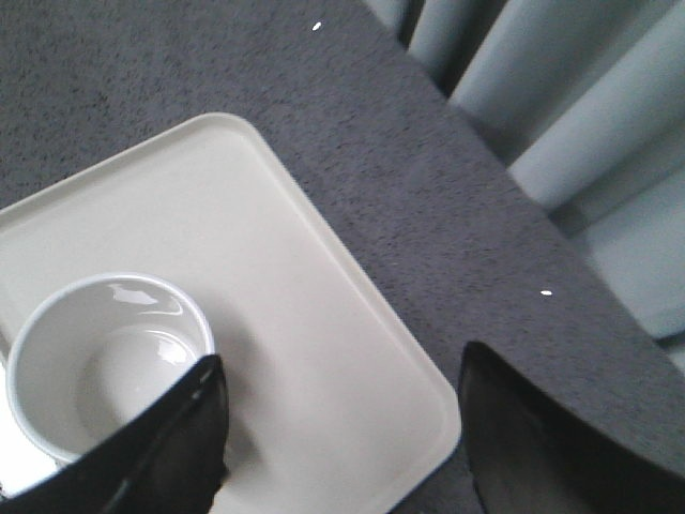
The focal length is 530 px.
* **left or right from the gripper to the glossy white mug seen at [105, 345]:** Left.
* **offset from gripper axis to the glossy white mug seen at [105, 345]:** Left: 149mm; down: 103mm.
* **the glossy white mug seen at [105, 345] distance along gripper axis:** 187mm.
